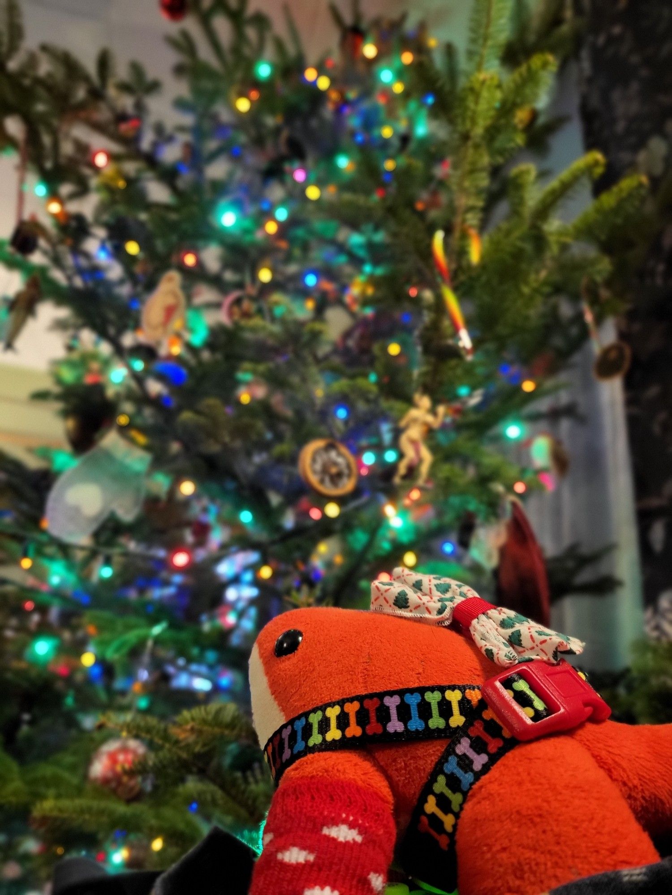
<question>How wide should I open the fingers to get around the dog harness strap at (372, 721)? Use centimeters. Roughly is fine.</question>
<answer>The dog harness strap at (372, 721) has a width of 2 centimeters.</answer>
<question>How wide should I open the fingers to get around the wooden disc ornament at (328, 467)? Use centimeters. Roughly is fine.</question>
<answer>The wooden disc ornament at (328, 467) has a width of 7 centimeters.</answer>
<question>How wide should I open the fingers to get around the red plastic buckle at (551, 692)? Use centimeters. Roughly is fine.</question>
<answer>The red plastic buckle at (551, 692) has a width of 3 centimeters.</answer>
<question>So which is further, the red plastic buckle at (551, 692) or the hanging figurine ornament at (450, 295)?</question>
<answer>Of the red plastic buckle at (551, 692) and the hanging figurine ornament at (450, 295), the one farther from the camera is the hanging figurine ornament.</answer>
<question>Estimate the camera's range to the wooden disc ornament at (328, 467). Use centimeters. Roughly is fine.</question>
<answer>The wooden disc ornament at (328, 467) lies at roughly 79 centimeters from the camera.</answer>
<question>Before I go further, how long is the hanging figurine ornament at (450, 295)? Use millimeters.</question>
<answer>Judging from the image, the hanging figurine ornament at (450, 295) is about 112 millimeters long.</answer>
